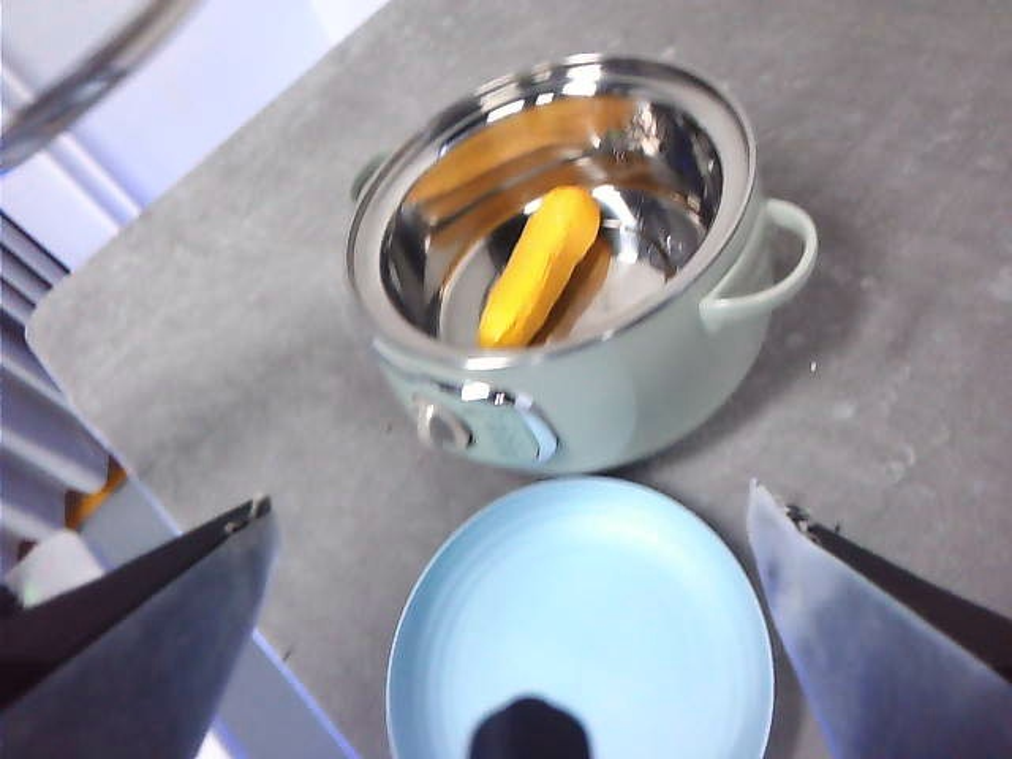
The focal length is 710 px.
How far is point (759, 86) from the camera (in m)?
0.600
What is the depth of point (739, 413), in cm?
44.0
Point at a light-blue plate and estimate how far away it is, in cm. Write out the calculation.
Location: (585, 596)
Edge pixels: (402, 618), (762, 618)
Apparent size = 762 − 402 = 360 px
Actual size ≈ 19.7 cm
Distance from the camera = focal length × actual size ÷ apparent size = 710 × 19.7 ÷ 360 = 38.9 cm
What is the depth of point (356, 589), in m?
0.456
